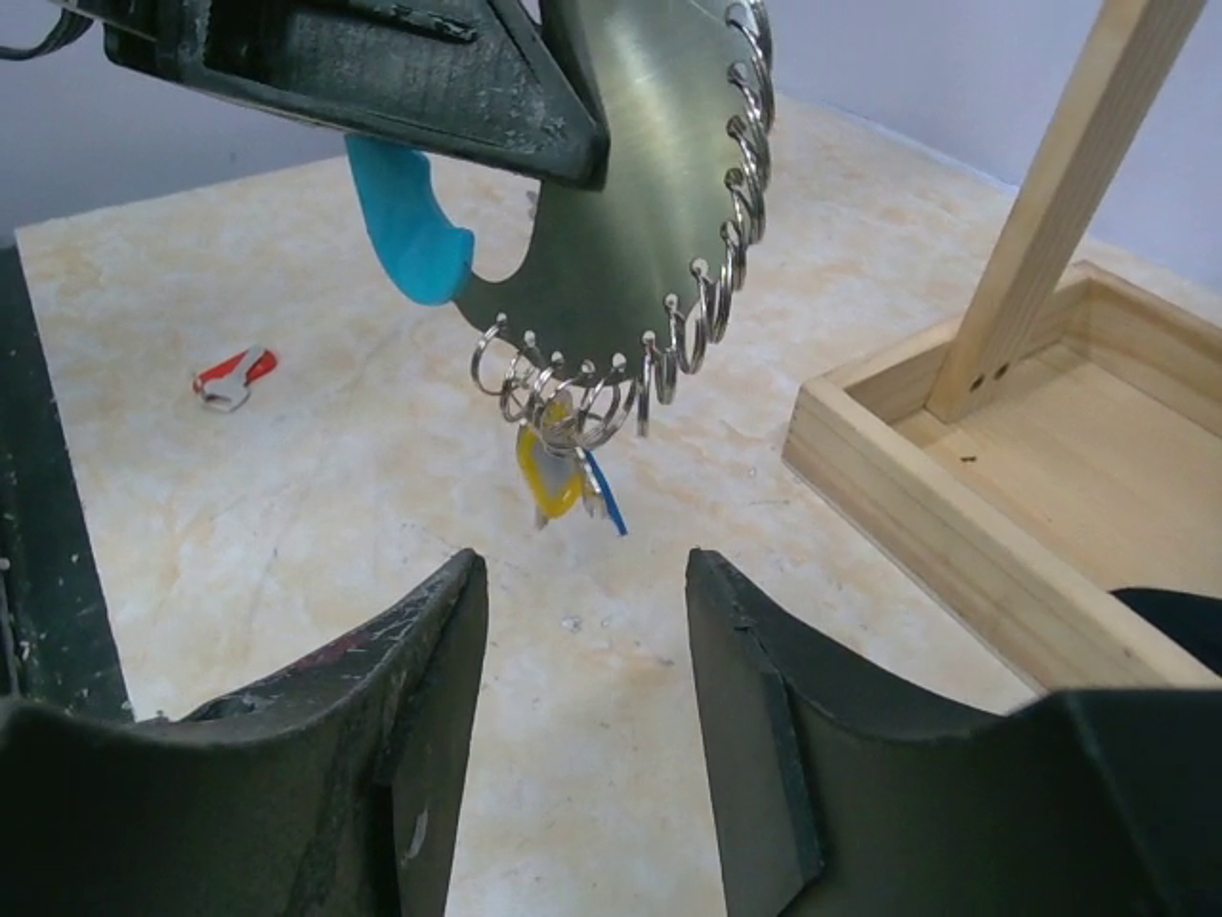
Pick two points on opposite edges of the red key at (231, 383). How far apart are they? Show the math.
True span ~ 4.5 cm
Opposite edges: (202, 398), (275, 362)
Apparent span = sqrt((275 - 202)**2 + (398 - 362)**2) = 81 px
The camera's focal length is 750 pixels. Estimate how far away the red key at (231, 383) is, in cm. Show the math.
Distance from the camera = focal length * true span / apparent span = 750 * 4.5 / 81 = 41.7 cm
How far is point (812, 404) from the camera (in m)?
0.355
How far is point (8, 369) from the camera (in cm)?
44.7
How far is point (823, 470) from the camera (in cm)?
36.7
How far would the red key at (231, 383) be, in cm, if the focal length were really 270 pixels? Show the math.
Distance from the camera = focal length * true span / apparent span = 270 * 4.5 / 81 = 15.0 cm
